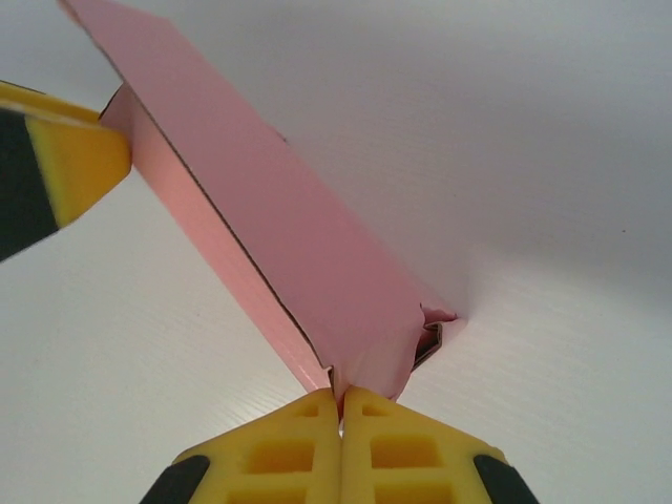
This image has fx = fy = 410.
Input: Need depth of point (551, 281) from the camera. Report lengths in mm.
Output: 183 mm
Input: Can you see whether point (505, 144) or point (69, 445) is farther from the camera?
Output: point (69, 445)
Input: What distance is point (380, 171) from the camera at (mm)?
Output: 223 mm
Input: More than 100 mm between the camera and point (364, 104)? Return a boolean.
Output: true
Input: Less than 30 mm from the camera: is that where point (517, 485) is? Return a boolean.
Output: false
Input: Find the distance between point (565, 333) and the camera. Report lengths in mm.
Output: 178 mm
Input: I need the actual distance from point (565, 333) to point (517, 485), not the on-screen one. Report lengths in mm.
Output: 143 mm
